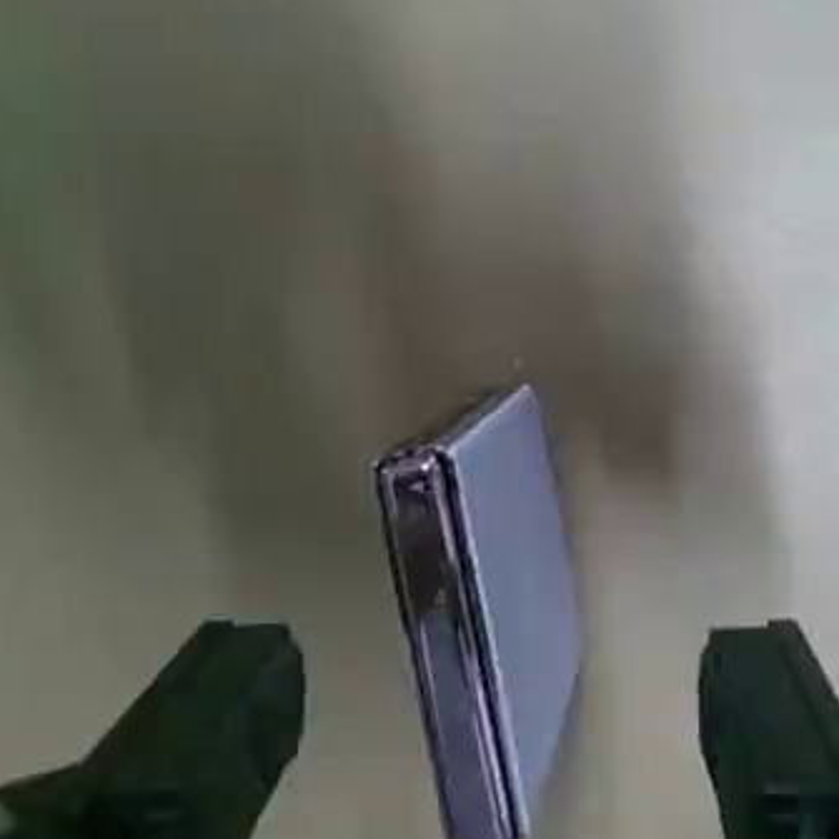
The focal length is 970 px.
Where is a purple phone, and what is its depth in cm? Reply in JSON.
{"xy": [484, 577], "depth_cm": 17.0}
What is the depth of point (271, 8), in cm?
24.7
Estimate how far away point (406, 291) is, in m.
0.25
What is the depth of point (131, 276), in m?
0.26
